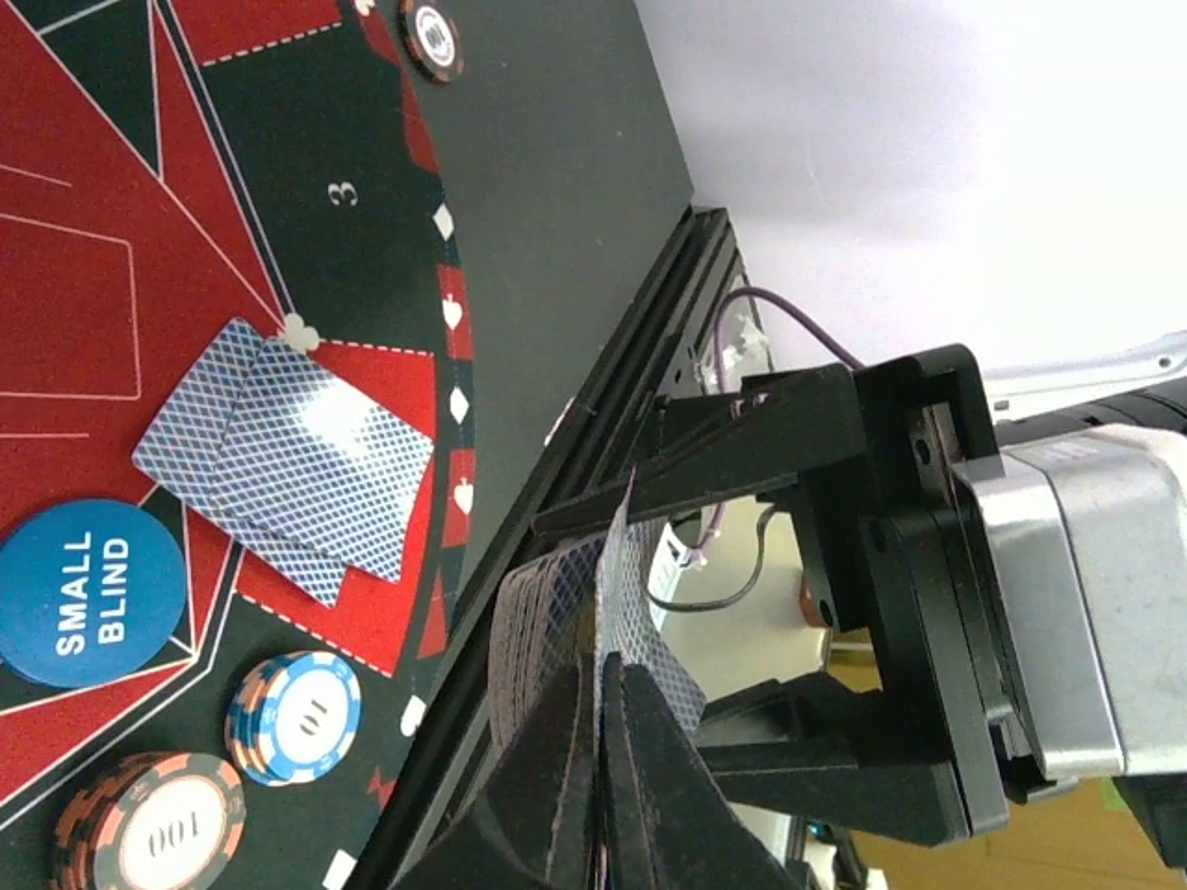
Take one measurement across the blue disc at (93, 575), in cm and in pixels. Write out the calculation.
Physical span ≈ 4.8 cm
Opposite edges: (93, 499), (93, 685)
Span in the image = 685 - 499 = 186 px
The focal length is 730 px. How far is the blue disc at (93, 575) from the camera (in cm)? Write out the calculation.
Depth = focal length * physical span / span in the image = 730 * 4.8 / 186 = 18.8 cm
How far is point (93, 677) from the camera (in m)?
0.187
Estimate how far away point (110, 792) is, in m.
0.180
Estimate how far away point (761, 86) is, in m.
0.604
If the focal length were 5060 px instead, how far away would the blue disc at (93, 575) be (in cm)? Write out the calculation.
Depth = focal length * physical span / span in the image = 5060 * 4.8 / 186 = 130.6 cm
